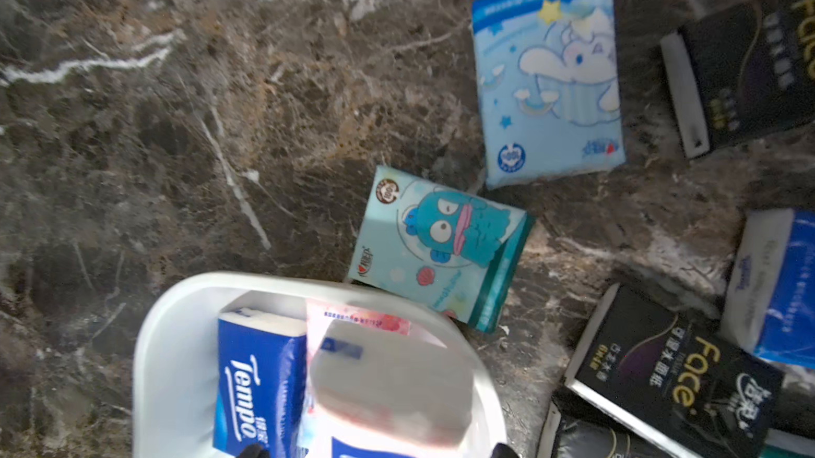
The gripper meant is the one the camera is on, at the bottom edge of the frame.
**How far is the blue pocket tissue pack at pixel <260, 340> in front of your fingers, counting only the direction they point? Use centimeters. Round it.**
7 cm.

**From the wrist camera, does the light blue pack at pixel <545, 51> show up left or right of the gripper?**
Right.

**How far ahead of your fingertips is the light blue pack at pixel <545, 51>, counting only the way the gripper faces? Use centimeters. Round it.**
10 cm.

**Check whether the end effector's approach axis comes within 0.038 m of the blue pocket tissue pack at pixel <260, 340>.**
No.

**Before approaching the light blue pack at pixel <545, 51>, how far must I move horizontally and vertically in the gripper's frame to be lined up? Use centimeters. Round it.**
Right by 7 cm and up by 9 cm.

